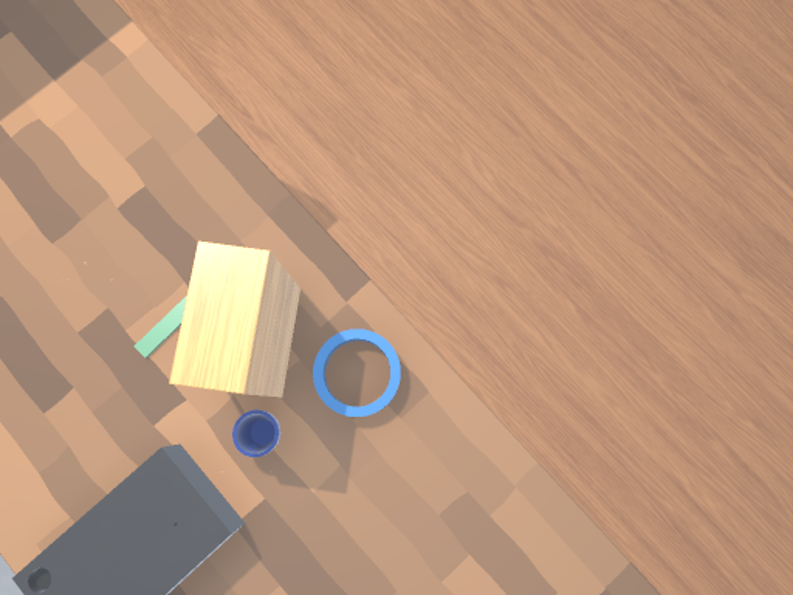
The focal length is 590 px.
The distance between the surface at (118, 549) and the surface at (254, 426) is 17.7 cm.
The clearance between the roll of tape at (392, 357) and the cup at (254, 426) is 5.3 cm.
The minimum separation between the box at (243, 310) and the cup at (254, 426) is 1.6 cm.
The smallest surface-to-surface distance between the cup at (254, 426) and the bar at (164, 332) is 13.6 cm.
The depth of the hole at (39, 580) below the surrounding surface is 1.1 cm.
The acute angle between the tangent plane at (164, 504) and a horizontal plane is 0 degrees.
